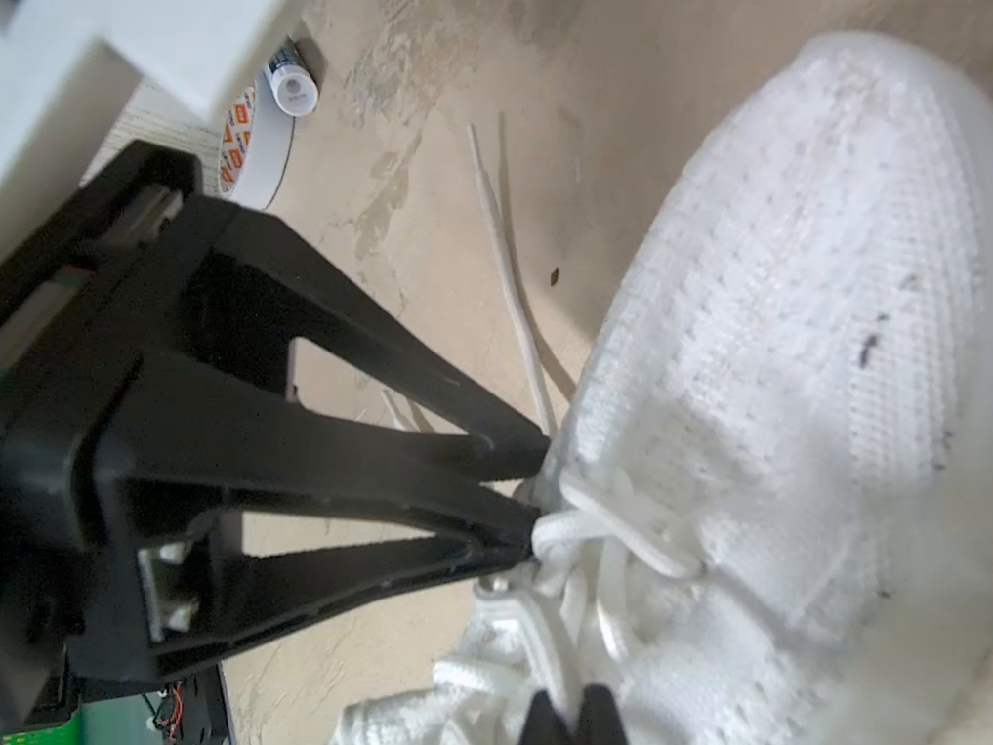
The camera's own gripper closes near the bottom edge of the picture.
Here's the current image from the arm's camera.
To line the gripper up with the white sneaker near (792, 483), it should move 4 centimeters to the right and 2 centimeters up.
Measured from the camera, the white sneaker is 11 centimeters away.
